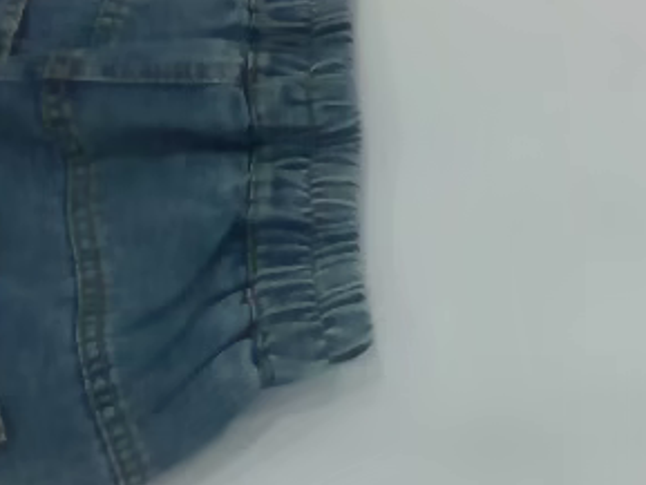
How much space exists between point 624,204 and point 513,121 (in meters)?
0.057

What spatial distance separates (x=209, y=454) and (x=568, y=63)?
0.717 ft

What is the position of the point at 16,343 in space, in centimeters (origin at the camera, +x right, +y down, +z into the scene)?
(-10.6, 3.5, 47.7)

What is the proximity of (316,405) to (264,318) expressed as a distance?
1.49 inches

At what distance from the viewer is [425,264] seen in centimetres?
48.8

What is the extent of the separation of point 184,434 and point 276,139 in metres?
0.131

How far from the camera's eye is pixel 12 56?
55.9 centimetres

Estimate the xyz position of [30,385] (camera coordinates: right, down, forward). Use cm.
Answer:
(-9.9, 4.9, 46.5)

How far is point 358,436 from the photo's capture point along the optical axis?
0.447 m

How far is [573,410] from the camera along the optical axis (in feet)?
1.471

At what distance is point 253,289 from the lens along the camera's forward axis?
482 millimetres

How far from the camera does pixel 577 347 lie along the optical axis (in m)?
0.463

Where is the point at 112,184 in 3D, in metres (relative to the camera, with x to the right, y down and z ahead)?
(-0.079, -0.022, 0.520)

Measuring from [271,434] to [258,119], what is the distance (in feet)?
0.453

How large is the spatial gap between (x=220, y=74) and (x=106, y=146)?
0.053 metres

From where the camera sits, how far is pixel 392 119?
0.532m

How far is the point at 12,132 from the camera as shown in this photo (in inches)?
21.11

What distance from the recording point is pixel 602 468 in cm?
43.4
